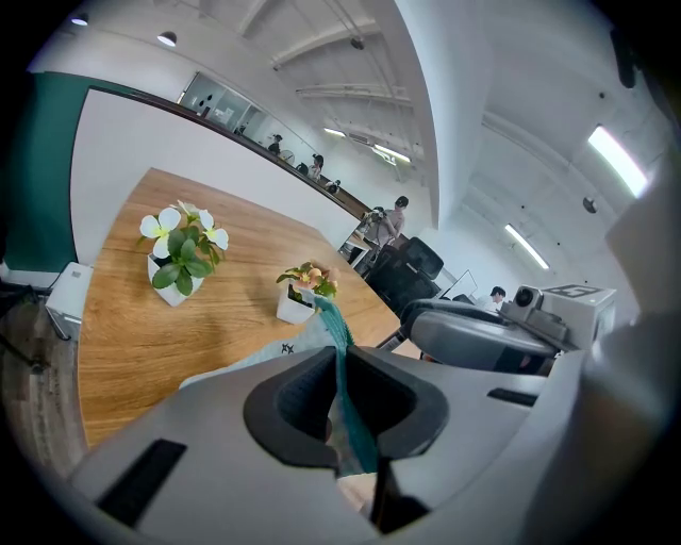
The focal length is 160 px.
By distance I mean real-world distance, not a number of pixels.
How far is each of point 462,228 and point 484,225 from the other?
62.9cm

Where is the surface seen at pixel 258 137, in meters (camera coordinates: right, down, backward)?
(-2.585, -4.232, -3.987)

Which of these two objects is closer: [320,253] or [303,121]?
[320,253]

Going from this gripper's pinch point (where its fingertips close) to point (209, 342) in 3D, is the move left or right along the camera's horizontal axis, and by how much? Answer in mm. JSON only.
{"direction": "left", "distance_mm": 198}

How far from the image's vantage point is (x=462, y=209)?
349.3 centimetres

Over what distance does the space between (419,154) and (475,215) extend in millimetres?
2120

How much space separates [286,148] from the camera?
4.704 meters

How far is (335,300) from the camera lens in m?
0.529

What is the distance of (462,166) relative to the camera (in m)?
2.024

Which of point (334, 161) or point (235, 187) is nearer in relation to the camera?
point (235, 187)

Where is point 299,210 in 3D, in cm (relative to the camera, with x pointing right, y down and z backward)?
(-23.5, -35.7, -92.4)

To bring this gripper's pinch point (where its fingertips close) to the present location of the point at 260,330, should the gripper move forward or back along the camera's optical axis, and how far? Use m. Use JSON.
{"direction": "forward", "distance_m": 0.155}

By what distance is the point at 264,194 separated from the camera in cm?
71.4

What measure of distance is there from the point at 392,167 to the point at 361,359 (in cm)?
551.3

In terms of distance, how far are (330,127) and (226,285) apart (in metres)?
6.493

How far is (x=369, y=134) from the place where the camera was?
383.2 centimetres

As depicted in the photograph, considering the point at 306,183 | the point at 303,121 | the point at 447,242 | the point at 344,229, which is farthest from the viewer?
the point at 303,121

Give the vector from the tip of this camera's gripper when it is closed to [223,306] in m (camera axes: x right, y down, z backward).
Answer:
(-0.213, 0.013, -0.138)

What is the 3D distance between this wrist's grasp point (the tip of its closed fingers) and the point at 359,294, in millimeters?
603

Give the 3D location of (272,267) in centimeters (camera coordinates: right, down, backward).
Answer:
(-18.6, -0.4, -43.7)

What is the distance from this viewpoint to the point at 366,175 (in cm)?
469.0

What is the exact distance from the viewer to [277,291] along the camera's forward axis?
1.236 feet

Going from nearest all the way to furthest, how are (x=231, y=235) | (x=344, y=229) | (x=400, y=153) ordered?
1. (x=231, y=235)
2. (x=344, y=229)
3. (x=400, y=153)

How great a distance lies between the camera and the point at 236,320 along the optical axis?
9.68 inches

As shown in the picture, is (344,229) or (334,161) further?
(334,161)

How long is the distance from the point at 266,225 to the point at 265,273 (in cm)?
31.5

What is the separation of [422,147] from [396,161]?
2.926m
